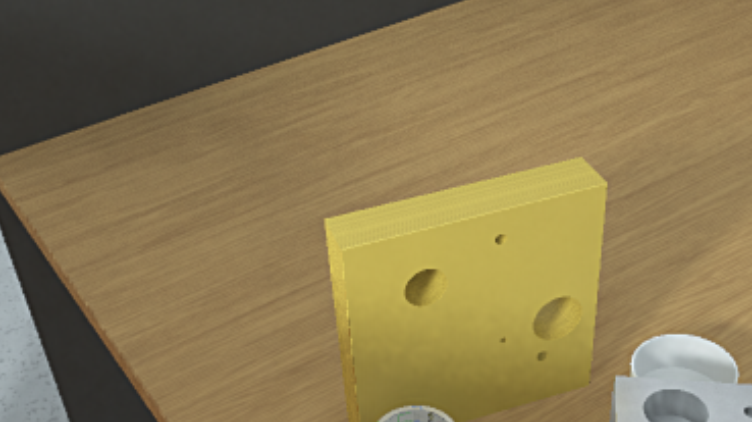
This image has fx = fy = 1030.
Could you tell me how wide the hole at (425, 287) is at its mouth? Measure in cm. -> approx. 3 centimetres
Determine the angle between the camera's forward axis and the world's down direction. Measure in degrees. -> approx. 56°
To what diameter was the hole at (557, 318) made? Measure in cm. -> approx. 4 centimetres
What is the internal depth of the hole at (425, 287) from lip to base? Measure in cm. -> approx. 3 centimetres
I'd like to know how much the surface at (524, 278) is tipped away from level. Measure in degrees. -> approx. 90°
